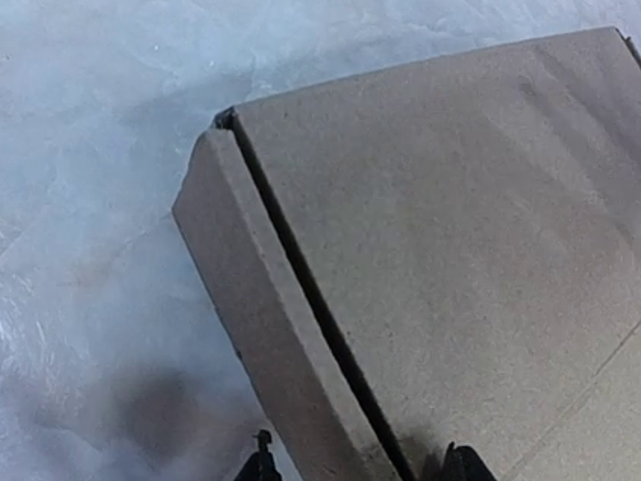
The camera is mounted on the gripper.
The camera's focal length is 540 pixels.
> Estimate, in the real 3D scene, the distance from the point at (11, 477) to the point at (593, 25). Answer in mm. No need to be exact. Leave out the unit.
370
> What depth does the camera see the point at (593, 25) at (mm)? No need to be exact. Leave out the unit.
296
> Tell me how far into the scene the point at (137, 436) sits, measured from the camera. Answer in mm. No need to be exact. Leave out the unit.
121
